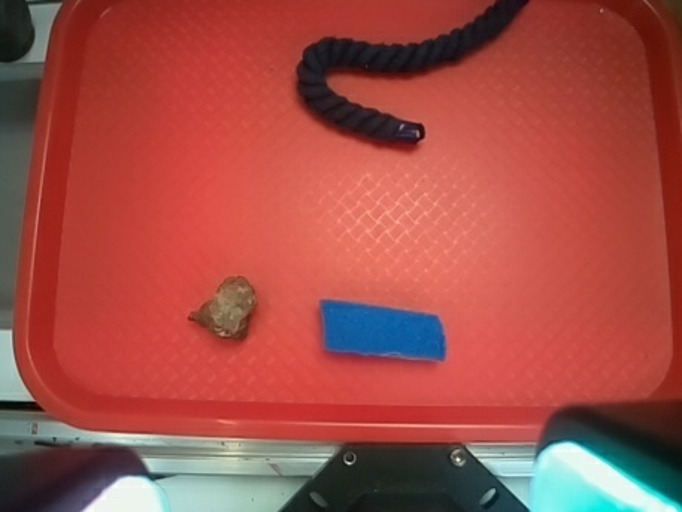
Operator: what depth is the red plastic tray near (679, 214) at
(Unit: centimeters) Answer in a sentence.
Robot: Seen from the camera, the red plastic tray near (679, 214) lies at a depth of 29.2 centimeters.
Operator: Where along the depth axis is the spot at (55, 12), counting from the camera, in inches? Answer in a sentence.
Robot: The estimated depth of the spot at (55, 12) from the camera is 13.2 inches.
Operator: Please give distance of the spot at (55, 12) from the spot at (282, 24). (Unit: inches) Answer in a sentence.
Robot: The estimated distance from the spot at (282, 24) to the spot at (55, 12) is 6.3 inches.
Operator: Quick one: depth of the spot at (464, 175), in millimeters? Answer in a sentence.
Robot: The camera is separated from the spot at (464, 175) by 306 millimeters.
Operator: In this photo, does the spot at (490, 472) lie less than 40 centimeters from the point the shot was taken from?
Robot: Yes.
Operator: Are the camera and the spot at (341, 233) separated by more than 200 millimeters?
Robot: Yes.
